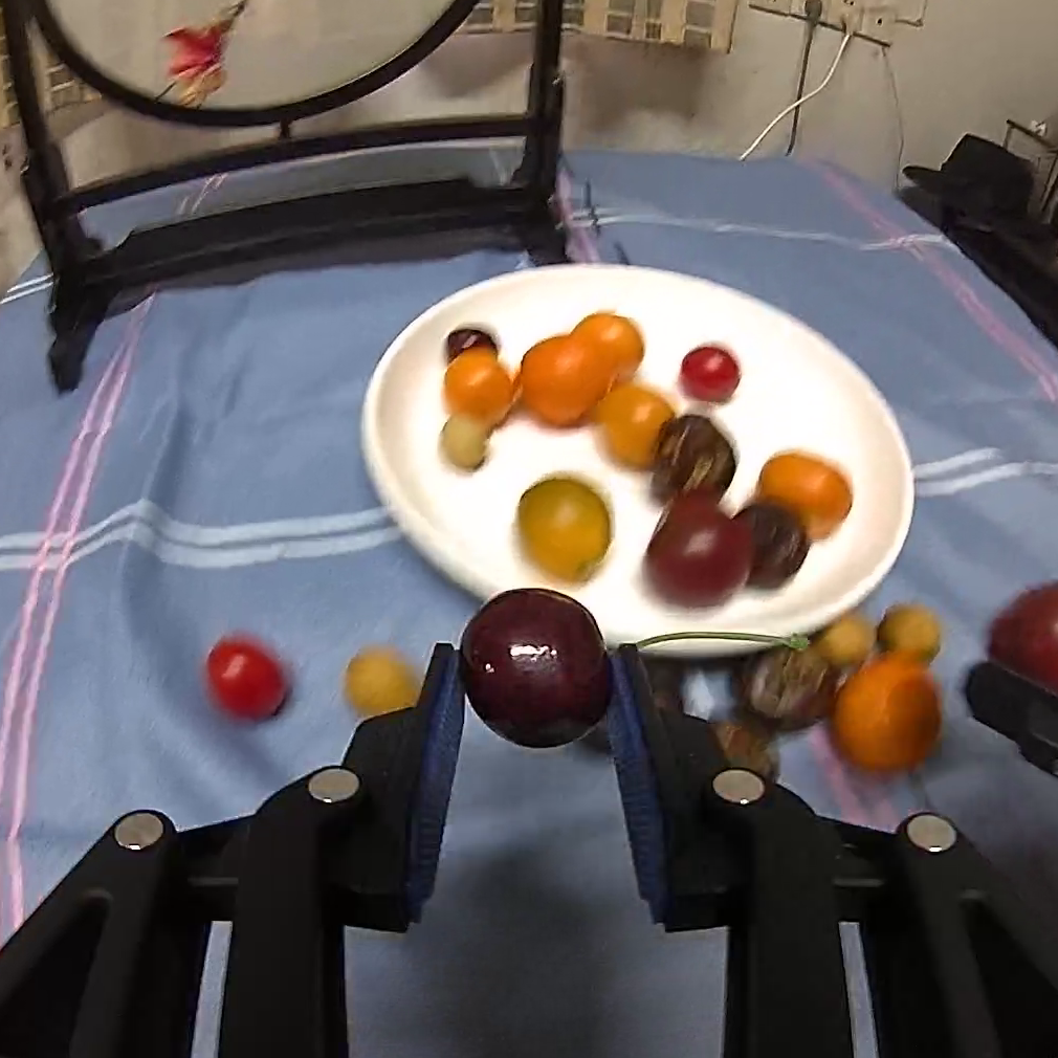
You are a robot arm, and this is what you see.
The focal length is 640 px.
### If the yellow longan is ranked as more distant from the camera than the dark cherry seen at (537, 665), is that ranking wrong or correct? Format: JSON
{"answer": "correct"}

### Loading items starting from the right side of the image, is the yellow longan loaded after or before the tangerine seen at (886, 715)? Format: JSON
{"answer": "after"}

### If a vertical line is drawn on the image halfway between the yellow longan and the plum, is the yellow longan to its right or left? Format: JSON
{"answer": "left"}

### For a narrow frame that holds only half the photo, right or left, which half should go in so the part of the blue striped cloth seen at (122, 763) is included? Format: JSON
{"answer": "left"}

### If the white oval plate seen at (855, 386) were nudged toward the picture's centre line, which way would it travel, right or left? Format: JSON
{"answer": "left"}

### Would the yellow longan need a longer hook than the plum to pull it in to the camera? Format: JSON
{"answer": "yes"}

